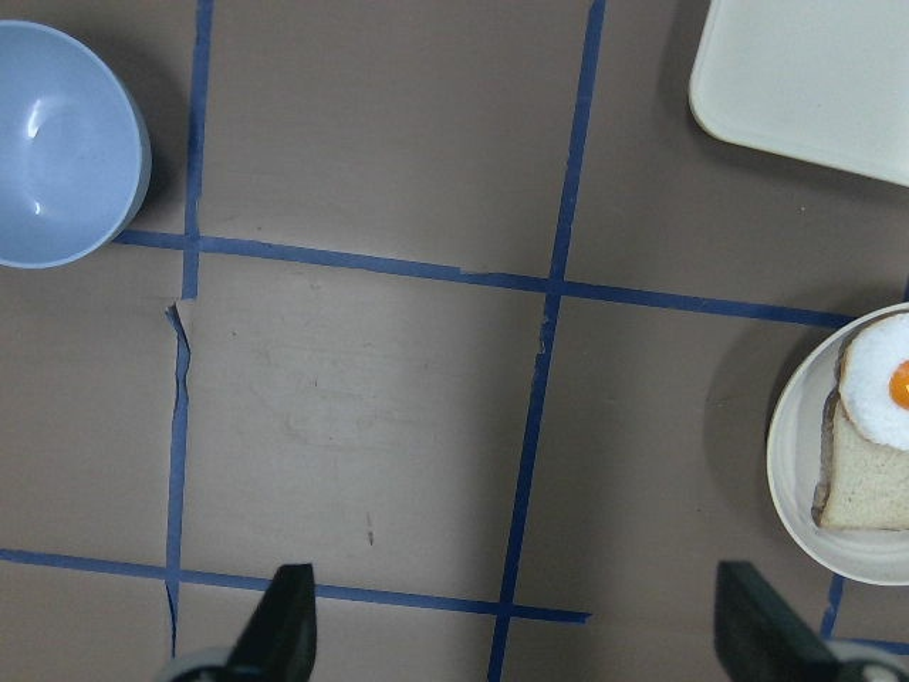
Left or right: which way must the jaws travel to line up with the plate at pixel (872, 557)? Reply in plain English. Should be right.
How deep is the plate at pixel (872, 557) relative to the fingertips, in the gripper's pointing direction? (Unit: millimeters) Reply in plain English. Approximately 290 mm.
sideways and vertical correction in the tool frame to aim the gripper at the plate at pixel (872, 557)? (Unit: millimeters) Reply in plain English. It's 276 mm to the right and 126 mm down.
